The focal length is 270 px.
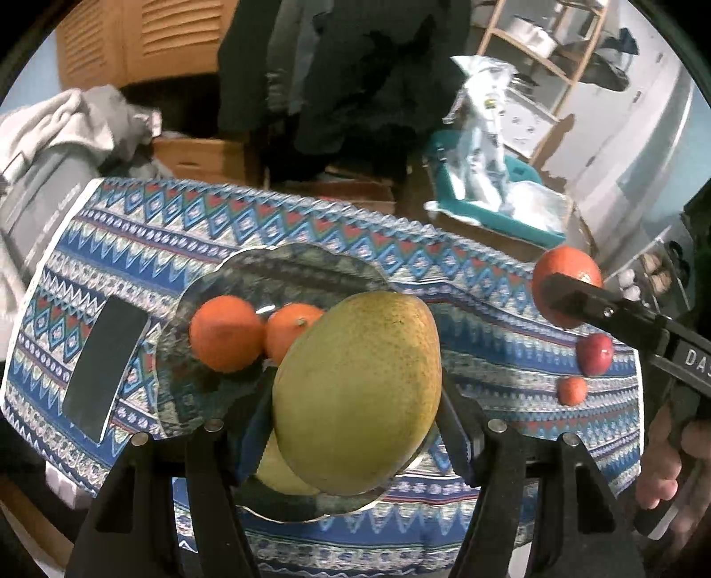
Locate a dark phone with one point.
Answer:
(105, 367)

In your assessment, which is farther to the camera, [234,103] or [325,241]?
[234,103]

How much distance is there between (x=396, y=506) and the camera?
7.77 inches

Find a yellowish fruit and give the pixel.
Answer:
[276,474]

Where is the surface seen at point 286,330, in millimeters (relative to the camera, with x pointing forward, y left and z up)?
(213, 54, -25)

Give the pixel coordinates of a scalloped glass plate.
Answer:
[249, 262]

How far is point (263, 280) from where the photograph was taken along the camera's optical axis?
28.3cm

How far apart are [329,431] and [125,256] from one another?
34.0 centimetres

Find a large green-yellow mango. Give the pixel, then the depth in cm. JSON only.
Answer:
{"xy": [356, 400], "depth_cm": 7.3}

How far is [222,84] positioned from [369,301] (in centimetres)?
56.5

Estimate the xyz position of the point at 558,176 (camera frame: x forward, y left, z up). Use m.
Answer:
(1.339, -1.415, 0.852)

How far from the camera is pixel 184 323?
8.33 inches

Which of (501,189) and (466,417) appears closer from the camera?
(466,417)

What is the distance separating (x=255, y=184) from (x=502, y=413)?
0.834m

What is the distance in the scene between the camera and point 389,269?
317 mm

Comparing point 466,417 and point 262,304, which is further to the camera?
point 262,304

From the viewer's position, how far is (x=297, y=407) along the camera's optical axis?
79 mm

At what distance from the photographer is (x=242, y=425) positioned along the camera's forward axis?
0.073 meters

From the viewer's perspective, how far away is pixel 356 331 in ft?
0.276

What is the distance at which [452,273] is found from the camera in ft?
0.989

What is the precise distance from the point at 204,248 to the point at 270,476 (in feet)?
0.825
